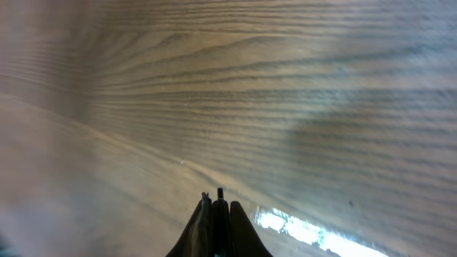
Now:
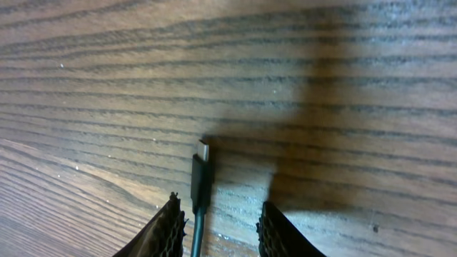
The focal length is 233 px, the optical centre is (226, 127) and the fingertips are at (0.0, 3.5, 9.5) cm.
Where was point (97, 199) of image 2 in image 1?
[190, 183]
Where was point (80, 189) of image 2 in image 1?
[181, 176]
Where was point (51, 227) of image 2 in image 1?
[157, 201]
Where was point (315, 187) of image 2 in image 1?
[319, 178]
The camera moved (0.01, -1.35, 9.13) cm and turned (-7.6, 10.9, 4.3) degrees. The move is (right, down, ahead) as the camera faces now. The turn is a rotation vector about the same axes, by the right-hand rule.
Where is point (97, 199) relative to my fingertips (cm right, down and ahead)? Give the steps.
In image 1: (190, 183)
Lens distortion: small
Without the rotation = (190, 183) rotated by (7.6, -10.9, -4.3) degrees = (147, 157)
Shift in x = 147 - 97 = 50 px
Pixels from centre = 147 - 226 = -79 px
Depth = (focal length * move right - pixels from centre * move ahead) / shift = (233 * 0.01 - (-79) * 9.13) / 50 = (2.33 - (-721.27)) / 50 = 723.6 / 50 = 14.5 cm
Right of the camera = (x - centre x) * depth / focal length = (97 - 226) * 14.5 / 233 = -8.0 cm
Down from the camera = (y - centre y) * depth / focal length = (199 - 127) * 14.5 / 233 = 4.5 cm
From the fingertips = (right, down, depth) - fingertips = (-8.0, 4.5, 14.5) - (0.0, 3.5, 9.5) = (-8.0, 1.0, 5.0) cm
Between the fingers? no
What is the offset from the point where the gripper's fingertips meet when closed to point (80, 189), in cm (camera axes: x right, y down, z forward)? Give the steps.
In image 1: (181, 176)
Lens distortion: small
Without the rotation = (181, 176) rotated by (7.6, -10.9, -4.3) degrees = (137, 151)
Shift in x = 137 - 80 = 57 px
Pixels from centre = 137 - 226 = -89 px
Depth = (focal length * move right - pixels from centre * move ahead) / shift = (233 * 0.01 - (-89) * 9.13) / 57 = (2.33 - (-812.57)) / 57 = 814.9 / 57 = 14.3 cm
Right of the camera ≈ -9.1 cm
Down from the camera ≈ 3.9 cm
From the fingertips = (right, down, depth) - fingertips = (-9.1, 3.9, 14.3) - (0.0, 3.5, 9.5) = (-9.1, 0.4, 4.8) cm
Between the fingers? no
